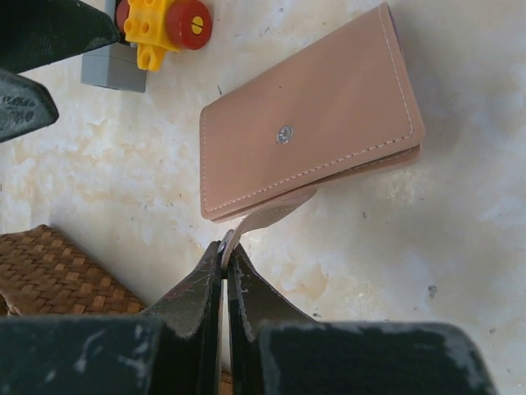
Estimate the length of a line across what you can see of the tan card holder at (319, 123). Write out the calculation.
Physical span ~ 10.1 cm
Edge pixels: (201, 169), (408, 77)
Apparent span = sqrt((408 - 201)**2 + (169 - 77)**2) = 227 px
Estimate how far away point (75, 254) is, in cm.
31.1
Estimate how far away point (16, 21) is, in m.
0.166
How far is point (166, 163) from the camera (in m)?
0.251
